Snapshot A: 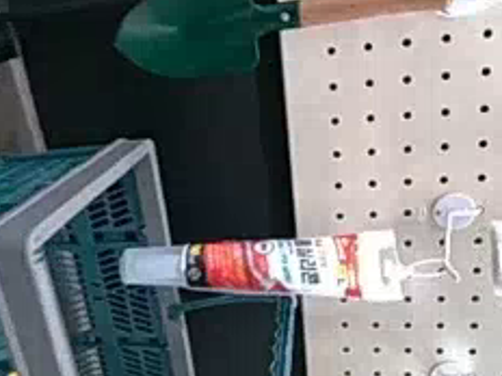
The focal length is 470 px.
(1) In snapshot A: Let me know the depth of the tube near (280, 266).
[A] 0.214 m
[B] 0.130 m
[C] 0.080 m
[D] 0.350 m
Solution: [D]
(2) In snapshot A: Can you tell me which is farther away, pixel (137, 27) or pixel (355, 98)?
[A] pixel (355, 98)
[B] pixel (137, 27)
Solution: [A]
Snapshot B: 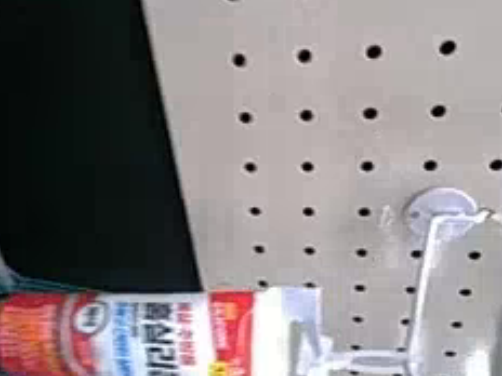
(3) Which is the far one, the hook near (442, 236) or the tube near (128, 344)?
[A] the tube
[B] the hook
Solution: [B]
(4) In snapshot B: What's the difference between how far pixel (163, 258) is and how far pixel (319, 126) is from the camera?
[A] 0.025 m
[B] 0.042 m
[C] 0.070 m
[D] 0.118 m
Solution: [D]
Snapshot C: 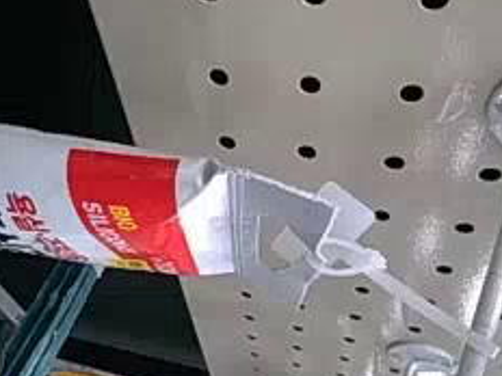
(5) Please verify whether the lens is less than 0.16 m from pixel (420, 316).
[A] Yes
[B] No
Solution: [B]
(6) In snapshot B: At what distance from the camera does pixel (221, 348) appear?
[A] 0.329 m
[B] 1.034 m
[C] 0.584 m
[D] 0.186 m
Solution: [D]
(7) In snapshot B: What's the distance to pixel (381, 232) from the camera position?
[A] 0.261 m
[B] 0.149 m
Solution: [A]
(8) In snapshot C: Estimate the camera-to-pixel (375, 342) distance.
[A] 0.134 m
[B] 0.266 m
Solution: [B]
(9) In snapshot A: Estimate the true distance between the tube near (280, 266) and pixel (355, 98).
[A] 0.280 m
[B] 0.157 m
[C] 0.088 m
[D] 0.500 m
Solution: [B]
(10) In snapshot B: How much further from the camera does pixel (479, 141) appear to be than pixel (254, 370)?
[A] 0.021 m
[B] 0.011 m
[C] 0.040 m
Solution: [C]
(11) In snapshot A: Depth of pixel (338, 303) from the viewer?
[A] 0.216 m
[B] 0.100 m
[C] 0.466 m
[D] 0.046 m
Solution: [C]
